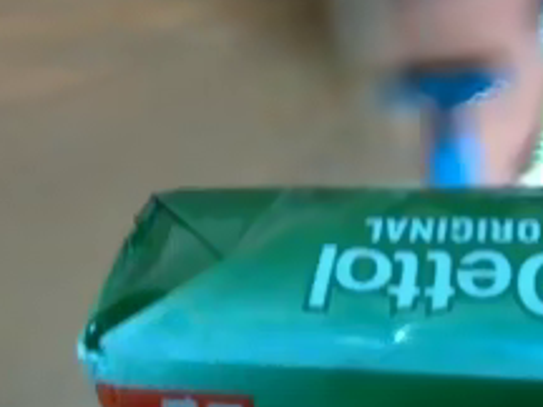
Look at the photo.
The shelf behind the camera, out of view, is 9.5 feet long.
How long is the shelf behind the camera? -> 9.5 feet
From this vantage point, how far off is point column 340, row 164 in metres? Reply in plain English. -> Roughly 0.290 m from the viewpoint.
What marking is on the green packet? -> It has the words Dettol Original printed in pale letters.
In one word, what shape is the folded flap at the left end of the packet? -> Triangular
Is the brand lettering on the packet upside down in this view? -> Yes, it is.
Camera distance of the green Dettol soap packet at pixel column 446, row 360 in metres? Reply in plain English. -> It's roughly 0.057 m from the lens.
